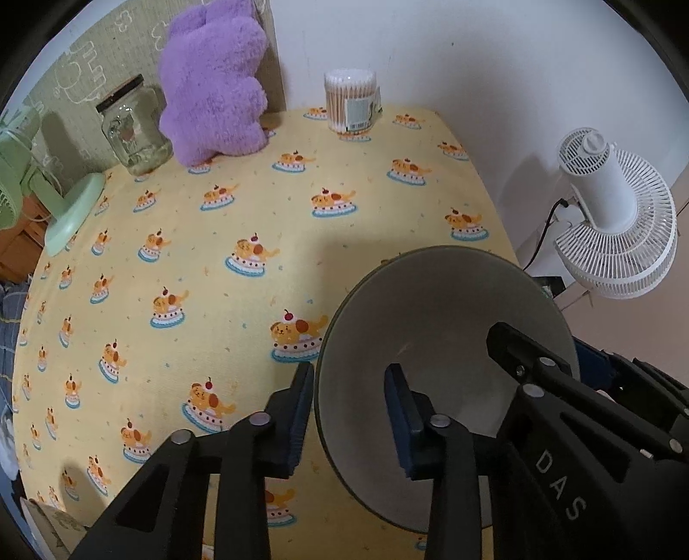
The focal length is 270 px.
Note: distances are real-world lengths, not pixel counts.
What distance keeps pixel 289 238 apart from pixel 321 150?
12.0cm

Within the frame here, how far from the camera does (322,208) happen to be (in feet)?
0.695

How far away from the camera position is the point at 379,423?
0.408ft

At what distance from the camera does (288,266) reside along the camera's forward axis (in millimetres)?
190

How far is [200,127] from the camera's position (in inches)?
7.79

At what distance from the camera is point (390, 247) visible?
0.196 meters

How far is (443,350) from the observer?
14.0cm

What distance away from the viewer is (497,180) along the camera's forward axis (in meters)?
0.431

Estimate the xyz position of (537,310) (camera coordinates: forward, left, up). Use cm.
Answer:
(11.0, -9.7, -0.5)

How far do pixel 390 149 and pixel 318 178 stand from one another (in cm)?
8.8

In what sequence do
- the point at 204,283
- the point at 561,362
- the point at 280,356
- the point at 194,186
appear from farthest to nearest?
the point at 194,186 → the point at 204,283 → the point at 280,356 → the point at 561,362

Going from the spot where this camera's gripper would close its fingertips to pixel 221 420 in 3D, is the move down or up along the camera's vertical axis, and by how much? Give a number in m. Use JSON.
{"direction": "down", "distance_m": 0.044}

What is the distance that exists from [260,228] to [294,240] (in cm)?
3.4

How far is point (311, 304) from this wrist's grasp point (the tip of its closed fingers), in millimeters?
62

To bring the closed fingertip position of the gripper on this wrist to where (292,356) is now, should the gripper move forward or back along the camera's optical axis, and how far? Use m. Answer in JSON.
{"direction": "forward", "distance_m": 0.034}

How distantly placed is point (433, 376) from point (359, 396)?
0.165 ft

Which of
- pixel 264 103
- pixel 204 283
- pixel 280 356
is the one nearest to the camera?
pixel 280 356

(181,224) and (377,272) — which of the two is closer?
(377,272)

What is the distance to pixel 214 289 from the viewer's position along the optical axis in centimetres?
18.4

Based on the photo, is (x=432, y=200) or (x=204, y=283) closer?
(x=204, y=283)

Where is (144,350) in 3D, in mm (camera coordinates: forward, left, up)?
(165, 163, -39)

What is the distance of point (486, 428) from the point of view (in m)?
0.121

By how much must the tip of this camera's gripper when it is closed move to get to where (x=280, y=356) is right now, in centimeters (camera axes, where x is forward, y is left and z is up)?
(3.4, 4.3, -0.1)

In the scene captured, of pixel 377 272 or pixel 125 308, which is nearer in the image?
pixel 377 272

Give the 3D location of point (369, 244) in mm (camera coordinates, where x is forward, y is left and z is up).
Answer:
(197, -17, 42)

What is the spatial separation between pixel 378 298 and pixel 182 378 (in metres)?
0.149

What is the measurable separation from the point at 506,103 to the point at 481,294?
0.389 metres
